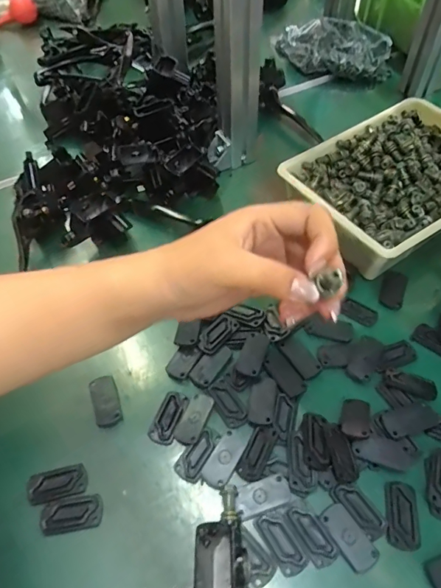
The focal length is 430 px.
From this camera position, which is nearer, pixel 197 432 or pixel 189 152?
pixel 197 432

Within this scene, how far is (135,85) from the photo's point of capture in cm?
69.6

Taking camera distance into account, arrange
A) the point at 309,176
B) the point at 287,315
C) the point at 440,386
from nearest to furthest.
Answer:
the point at 287,315
the point at 440,386
the point at 309,176

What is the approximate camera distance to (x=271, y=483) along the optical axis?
1.162 ft

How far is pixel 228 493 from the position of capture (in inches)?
13.27

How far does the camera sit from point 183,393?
1.332 ft

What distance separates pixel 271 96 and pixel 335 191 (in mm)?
254

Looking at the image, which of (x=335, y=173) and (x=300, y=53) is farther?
(x=300, y=53)

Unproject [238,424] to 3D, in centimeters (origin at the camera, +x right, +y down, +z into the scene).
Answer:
(1.6, 11.9, 38.7)

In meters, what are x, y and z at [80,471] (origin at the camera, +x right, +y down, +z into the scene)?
(-0.120, 0.153, 0.365)

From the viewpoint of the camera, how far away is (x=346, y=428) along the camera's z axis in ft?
1.209

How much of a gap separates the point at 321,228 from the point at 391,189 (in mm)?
294

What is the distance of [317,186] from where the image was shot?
1.606 ft

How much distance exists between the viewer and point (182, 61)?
0.684 meters

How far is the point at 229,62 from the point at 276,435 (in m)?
0.414

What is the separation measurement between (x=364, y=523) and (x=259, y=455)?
9.6cm

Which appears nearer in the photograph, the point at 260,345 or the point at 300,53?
the point at 260,345

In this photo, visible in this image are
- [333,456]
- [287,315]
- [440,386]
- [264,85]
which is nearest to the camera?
[287,315]

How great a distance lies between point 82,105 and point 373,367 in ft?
1.645

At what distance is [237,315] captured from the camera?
0.446 m

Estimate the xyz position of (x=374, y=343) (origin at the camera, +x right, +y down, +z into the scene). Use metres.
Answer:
(0.153, 0.049, 0.423)

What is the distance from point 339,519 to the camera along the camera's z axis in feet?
1.116

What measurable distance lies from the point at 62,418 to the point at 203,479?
5.98 inches
